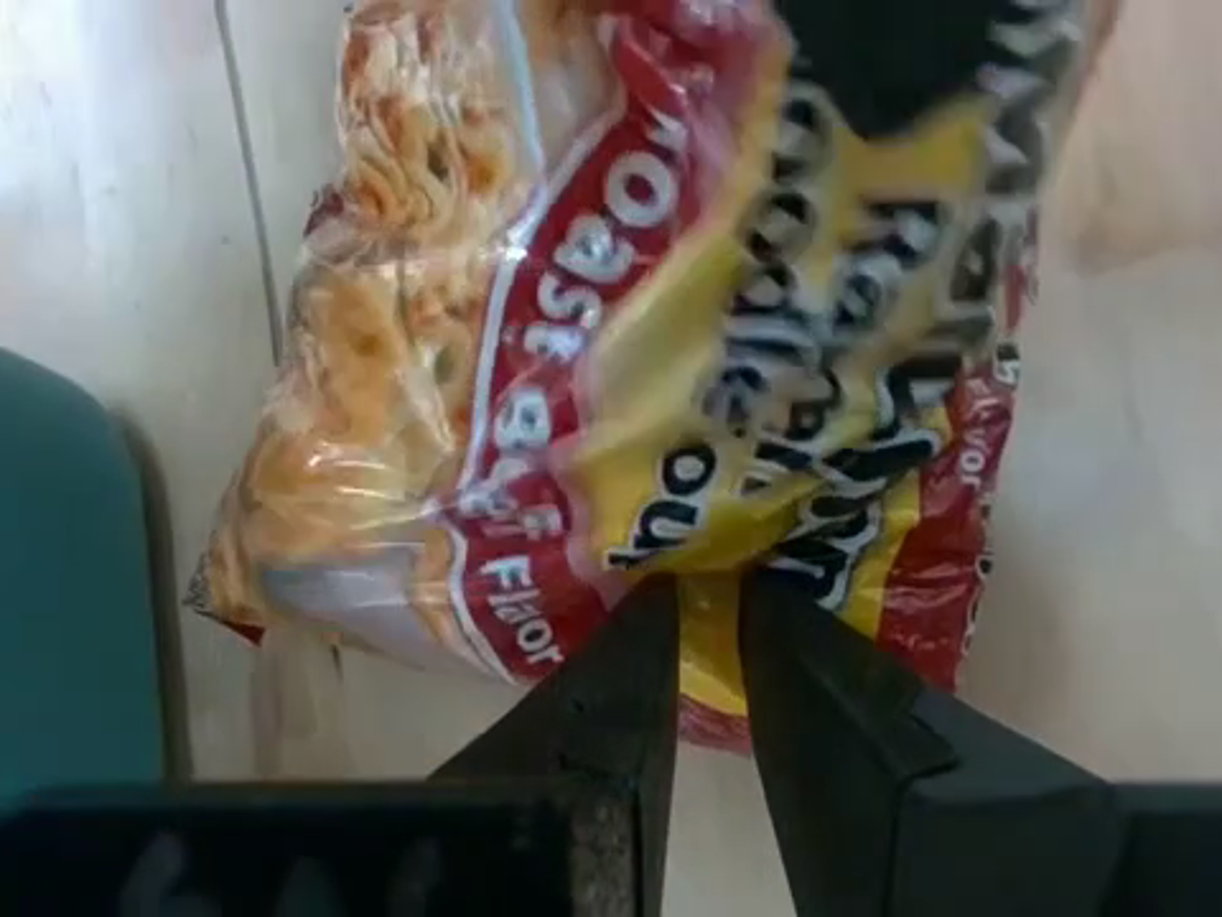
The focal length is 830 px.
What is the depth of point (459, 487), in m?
0.08
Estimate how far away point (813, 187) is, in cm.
7.2
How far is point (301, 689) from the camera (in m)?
0.14
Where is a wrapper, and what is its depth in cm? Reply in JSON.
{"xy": [665, 278], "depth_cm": 7.6}
